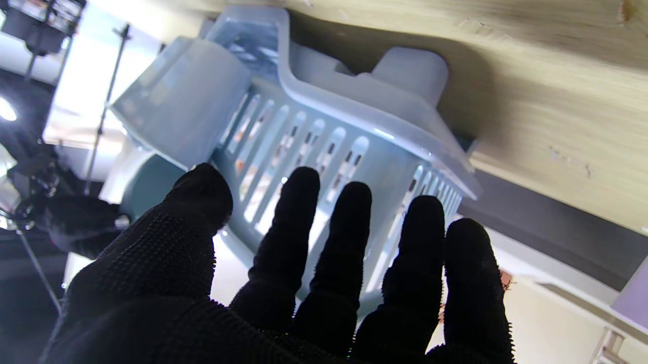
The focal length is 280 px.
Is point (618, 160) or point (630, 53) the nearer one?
point (630, 53)

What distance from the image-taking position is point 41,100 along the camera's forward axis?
307.9cm

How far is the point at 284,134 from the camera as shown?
0.23 meters

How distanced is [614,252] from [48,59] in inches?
164.65

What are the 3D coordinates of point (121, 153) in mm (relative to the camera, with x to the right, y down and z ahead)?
(-811, -142, 1156)

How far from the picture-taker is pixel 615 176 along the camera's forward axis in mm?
239

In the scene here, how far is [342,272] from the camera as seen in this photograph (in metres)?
0.12

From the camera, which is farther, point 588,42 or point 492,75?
point 492,75

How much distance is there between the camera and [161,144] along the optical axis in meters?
0.22

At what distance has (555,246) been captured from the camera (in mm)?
441

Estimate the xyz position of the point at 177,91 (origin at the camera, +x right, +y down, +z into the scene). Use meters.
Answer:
(-0.115, -0.080, 0.231)

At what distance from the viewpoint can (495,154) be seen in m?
0.35

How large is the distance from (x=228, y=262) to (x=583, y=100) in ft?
2.86

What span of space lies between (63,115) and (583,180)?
3.42m

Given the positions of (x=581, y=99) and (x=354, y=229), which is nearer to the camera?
(x=354, y=229)

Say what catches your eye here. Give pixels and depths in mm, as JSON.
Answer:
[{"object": "pale blue dish rack", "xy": [324, 127], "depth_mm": 210}]

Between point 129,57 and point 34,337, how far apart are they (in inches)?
94.70

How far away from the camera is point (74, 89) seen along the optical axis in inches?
94.81
